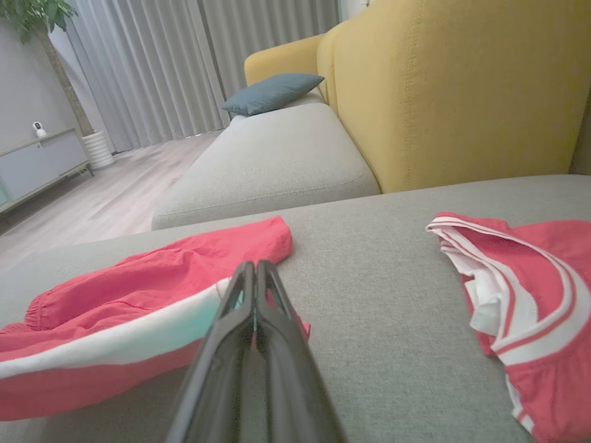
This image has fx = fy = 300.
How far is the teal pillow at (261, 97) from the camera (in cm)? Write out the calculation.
Real size ≈ 53.3 cm
Opposite edges: (229, 111), (317, 75)
Size in the image = sqrt((317 - 229)^2 + (111 - 75)^2) = 95 px
Depth = focal length * real size / size in the image = 300 * 53.3 / 95 = 168.3 cm
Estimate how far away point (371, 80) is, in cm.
65.4
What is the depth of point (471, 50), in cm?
43.9
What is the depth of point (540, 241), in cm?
24.8
